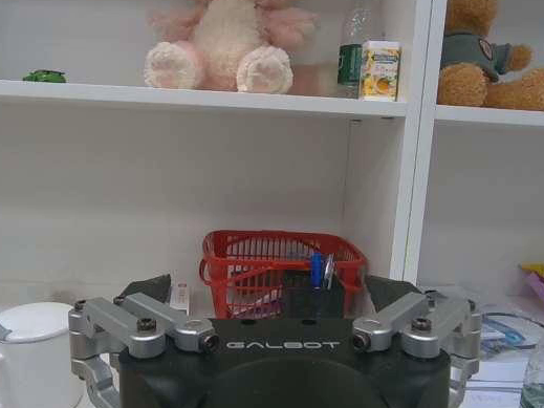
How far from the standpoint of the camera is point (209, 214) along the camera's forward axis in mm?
752

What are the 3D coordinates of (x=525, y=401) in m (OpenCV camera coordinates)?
(0.219, 0.171, 0.373)

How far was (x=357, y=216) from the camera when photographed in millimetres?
694

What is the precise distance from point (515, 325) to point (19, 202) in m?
0.849

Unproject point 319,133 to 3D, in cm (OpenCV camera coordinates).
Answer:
(8.5, -12.8, 74.9)

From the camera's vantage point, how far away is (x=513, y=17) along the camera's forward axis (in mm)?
749

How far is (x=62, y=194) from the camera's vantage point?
0.717m

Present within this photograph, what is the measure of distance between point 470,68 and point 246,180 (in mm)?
393

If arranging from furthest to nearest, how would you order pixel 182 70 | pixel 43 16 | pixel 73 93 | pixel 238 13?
pixel 43 16 → pixel 238 13 → pixel 182 70 → pixel 73 93

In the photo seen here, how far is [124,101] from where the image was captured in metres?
0.487

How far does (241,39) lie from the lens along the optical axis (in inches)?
22.52

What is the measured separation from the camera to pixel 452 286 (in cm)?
82.5

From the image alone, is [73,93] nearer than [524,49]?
Yes

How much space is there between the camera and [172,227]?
2.456ft

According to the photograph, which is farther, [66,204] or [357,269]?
[66,204]

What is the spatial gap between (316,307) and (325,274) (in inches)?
2.47

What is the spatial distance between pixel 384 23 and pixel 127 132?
1.496 feet

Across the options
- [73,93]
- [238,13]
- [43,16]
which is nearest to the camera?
[73,93]

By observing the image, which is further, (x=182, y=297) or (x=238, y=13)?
(x=182, y=297)

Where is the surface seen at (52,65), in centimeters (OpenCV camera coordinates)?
(-37.8, -23.9, 67.6)

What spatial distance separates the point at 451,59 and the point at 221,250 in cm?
48.6

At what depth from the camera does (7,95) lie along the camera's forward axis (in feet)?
1.554

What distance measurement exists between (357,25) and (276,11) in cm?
12.3
